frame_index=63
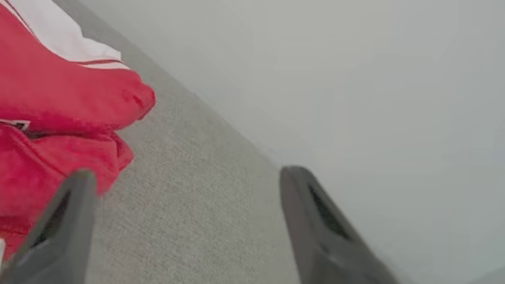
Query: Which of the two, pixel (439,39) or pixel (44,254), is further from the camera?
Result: pixel (439,39)
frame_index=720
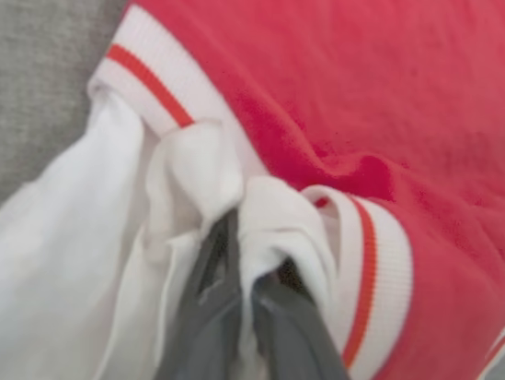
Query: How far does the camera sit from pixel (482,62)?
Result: about 21.5 cm
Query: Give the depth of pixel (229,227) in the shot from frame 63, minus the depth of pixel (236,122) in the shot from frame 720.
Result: 22.3 cm
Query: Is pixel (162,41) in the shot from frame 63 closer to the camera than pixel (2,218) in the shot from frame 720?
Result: no
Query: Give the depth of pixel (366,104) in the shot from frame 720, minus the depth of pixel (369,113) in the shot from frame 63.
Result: -48.8 cm
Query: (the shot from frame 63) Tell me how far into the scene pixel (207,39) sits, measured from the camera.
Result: about 56.8 cm
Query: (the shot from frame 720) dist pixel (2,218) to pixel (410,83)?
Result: about 14.6 cm
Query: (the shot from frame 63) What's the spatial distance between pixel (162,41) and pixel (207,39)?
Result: about 5.7 cm
